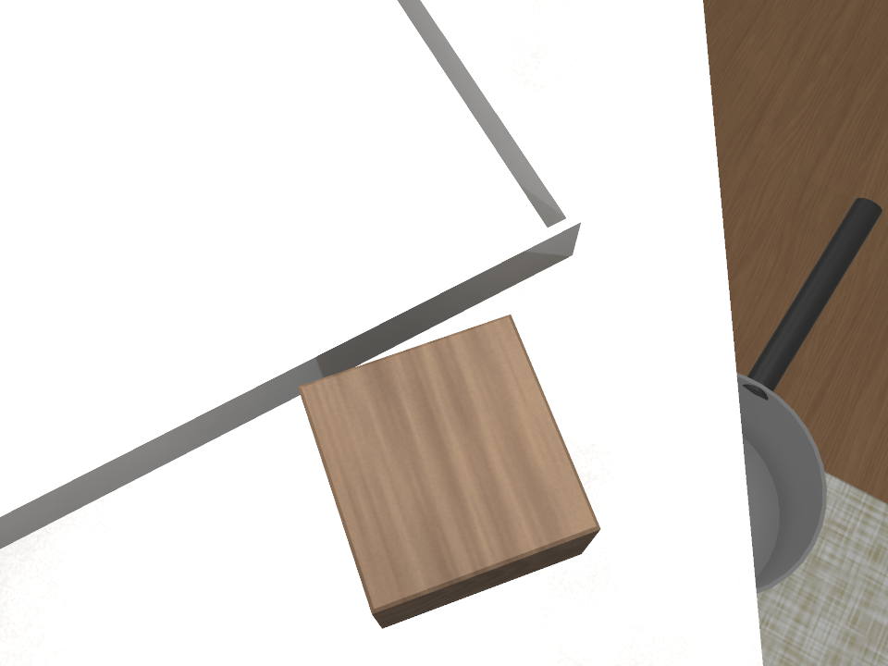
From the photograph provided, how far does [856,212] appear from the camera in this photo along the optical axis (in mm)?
761

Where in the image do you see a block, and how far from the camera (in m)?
(448, 470), 0.221 m

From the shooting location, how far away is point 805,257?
5.101ft

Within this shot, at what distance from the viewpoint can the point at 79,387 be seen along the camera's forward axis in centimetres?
26.3

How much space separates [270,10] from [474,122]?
7.4cm

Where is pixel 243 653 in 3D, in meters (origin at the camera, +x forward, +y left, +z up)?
(0.242, 0.048, -0.077)

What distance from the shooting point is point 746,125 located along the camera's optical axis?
1.642 metres

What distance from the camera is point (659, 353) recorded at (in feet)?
0.883

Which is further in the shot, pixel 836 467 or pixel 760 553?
pixel 836 467

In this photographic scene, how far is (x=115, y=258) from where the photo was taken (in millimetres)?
277

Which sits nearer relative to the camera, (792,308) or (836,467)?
(792,308)

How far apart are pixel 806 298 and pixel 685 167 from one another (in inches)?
19.83

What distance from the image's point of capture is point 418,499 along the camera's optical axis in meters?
0.219

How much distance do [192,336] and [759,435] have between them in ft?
2.029

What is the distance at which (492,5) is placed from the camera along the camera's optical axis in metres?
0.311

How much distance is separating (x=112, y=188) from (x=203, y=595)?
118mm

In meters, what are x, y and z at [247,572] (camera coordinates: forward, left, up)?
(0.249, 0.049, -0.059)

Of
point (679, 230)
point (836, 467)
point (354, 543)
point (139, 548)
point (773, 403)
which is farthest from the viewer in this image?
point (836, 467)
